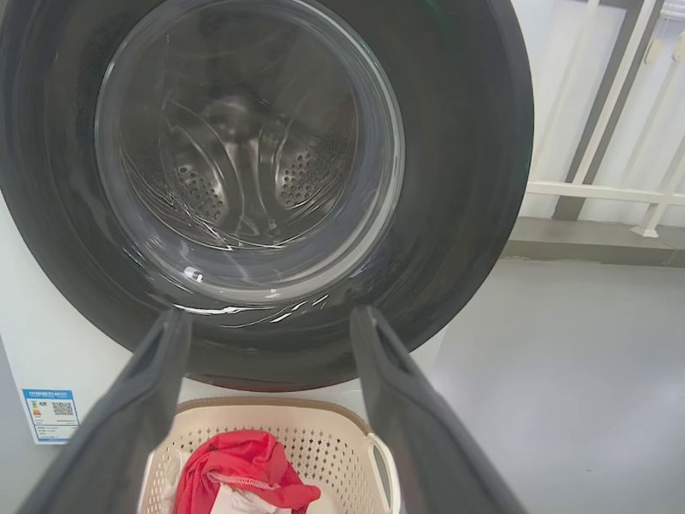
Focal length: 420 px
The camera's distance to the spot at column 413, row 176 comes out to 43.7 cm.
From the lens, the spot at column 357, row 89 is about 42.1 cm away.
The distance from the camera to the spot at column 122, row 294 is 42.9 cm.
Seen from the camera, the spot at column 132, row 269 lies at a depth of 43.3 cm.
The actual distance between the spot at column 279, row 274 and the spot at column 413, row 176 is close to 18.6 cm.
